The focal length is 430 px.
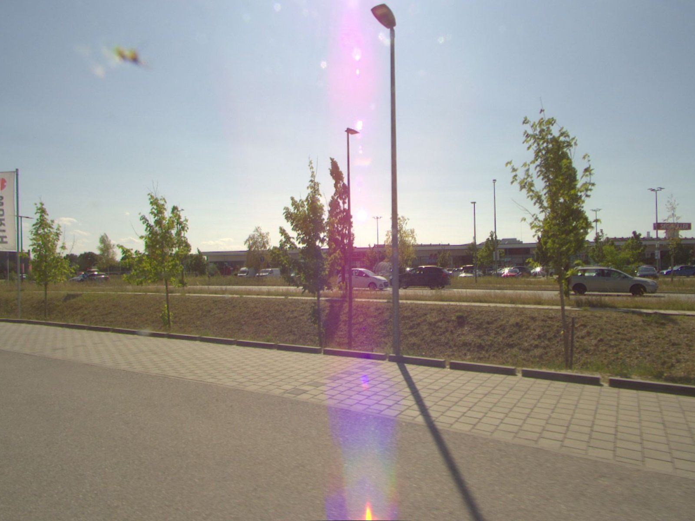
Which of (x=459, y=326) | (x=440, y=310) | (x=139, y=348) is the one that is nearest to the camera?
(x=139, y=348)

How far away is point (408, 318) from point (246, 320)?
7.14m

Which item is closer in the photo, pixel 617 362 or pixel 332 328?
pixel 617 362

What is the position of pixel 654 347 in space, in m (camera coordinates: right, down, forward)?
(7.73, 2.10, 10.50)

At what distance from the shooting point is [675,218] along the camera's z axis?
1263 inches

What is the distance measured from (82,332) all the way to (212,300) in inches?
392

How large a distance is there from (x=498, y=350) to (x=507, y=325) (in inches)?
45.6

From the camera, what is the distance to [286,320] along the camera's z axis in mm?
17552

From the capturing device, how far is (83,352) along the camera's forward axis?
832 cm

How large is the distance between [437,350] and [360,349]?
270 cm

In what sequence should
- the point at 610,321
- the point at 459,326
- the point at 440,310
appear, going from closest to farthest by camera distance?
the point at 610,321 → the point at 459,326 → the point at 440,310

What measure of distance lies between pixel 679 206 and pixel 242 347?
36.3m

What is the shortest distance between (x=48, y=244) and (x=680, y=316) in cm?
2513

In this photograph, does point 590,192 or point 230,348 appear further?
point 590,192

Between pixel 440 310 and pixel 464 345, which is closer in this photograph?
pixel 464 345

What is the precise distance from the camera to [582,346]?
11.5 meters

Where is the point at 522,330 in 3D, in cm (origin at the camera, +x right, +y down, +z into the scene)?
(539, 208, 1296)

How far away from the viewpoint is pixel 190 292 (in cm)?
2687

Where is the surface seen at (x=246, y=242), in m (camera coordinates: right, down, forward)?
(-12.08, -2.04, 51.40)

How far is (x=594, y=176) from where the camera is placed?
986cm

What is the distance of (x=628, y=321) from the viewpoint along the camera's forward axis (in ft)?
39.1

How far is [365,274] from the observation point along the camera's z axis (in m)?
29.7

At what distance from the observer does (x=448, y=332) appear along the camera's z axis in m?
14.1
